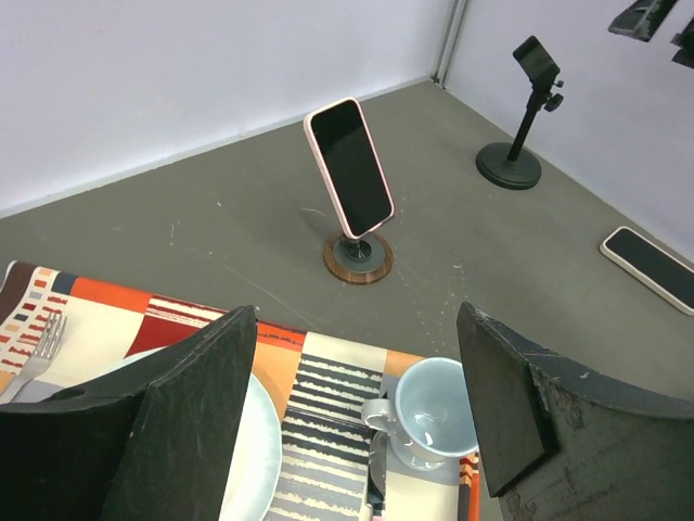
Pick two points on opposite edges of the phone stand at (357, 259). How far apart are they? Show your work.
True size ≈ 9.3 cm
Opposite edges: (323, 258), (392, 260)
Size in pixels = √((392 - 323)² + (260 - 258)²) = 69 px
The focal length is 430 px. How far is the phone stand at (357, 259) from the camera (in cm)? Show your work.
Depth = focal length · true size / size in pixels = 430 · 9.3 / 69 = 58.0 cm
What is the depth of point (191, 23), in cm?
56.9
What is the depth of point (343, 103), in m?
0.46
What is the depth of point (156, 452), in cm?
7.7
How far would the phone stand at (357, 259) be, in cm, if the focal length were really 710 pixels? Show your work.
Depth = focal length · true size / size in pixels = 710 · 9.3 / 69 = 95.7 cm
